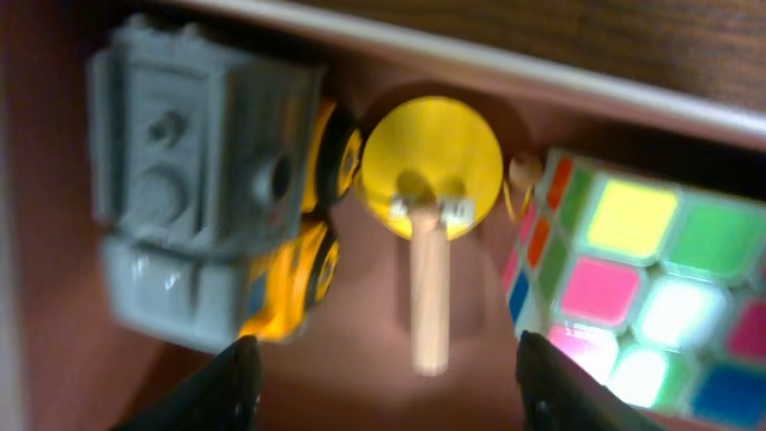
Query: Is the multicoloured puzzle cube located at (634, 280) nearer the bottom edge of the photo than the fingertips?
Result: No
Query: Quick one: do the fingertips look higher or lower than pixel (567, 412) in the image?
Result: Higher
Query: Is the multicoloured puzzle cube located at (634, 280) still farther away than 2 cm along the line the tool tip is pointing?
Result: No
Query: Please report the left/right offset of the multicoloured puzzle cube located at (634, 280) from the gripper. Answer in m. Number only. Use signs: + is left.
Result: -0.062
